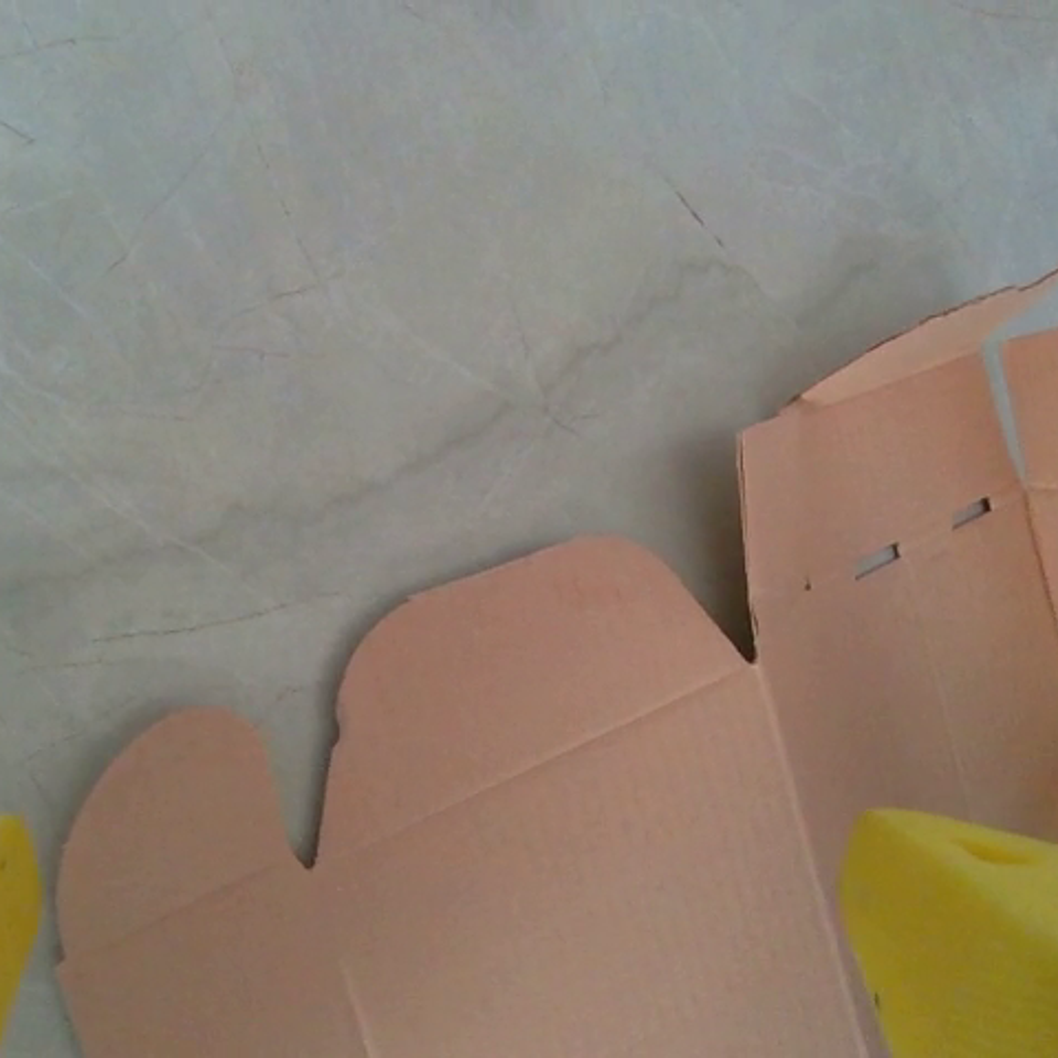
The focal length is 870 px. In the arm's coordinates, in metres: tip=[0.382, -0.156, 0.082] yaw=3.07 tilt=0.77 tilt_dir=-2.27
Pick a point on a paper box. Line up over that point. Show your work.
Paper box: pixel (598, 772)
Where the gripper would land: (257, 786)
Gap right in the image: about 0.068 m
Gap up in the image: about -0.002 m
Image right, in the arm's axes = (cos(yaw), sin(yaw)) = (cos(3.07), sin(3.07)) = (-0.997, 0.072)
Image up, in the arm's axes = (-sin(yaw), cos(yaw)) = (-0.072, -0.997)
Move = gap right * image right + gap up * image up = 0.068 * (-0.997, 0.072) + (-0.002) * (-0.072, -0.997) = (-0.068, 0.007) m
New position = tip + move = (0.382, -0.156) + (-0.068, 0.007) = (0.314, -0.149) m
Distance to move = sqrt((-0.068)^2 + 0.007^2) = 0.068 m
Lined up already (within 0.02 m)? 0.068 >= 0.02, so no
